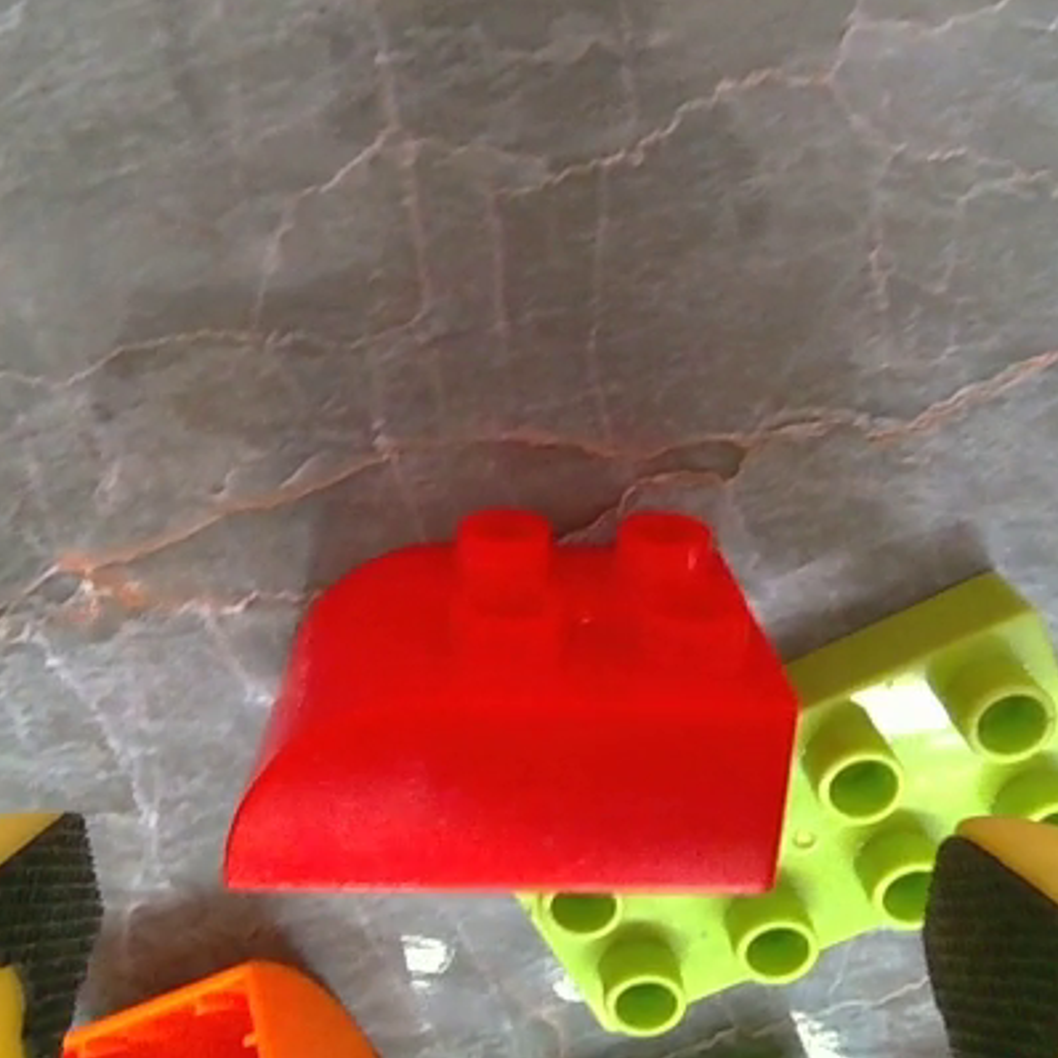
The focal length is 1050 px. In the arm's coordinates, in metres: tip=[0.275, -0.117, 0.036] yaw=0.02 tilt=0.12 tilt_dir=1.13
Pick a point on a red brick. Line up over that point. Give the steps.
Red brick: at (511, 727)
Spot straight below the gripper: (510, 862)
Offset right in the image ~ 0.000 m
Offset up in the image ~ 0.016 m
Image right, in the arm's axes = (cos(yaw), sin(yaw)) = (cos(0.02), sin(0.02)) = (1.000, 0.020)
Image up, in the arm's axes = (-sin(yaw), cos(yaw)) = (-0.020, 1.000)
Move = offset right * image right + offset up * image up = 0.000 * (1.000, 0.020) + 0.016 * (-0.020, 1.000) = (0.000, 0.016) m
Goal = tip + move = (0.275, -0.117) + (0.000, 0.016) = (0.275, -0.101) m
Distance to move = sqrt(0.000**2 + 0.016**2) = 0.016 m
Lined up to begin with (within 0.02 m)? 0.016 < 0.02, so yes
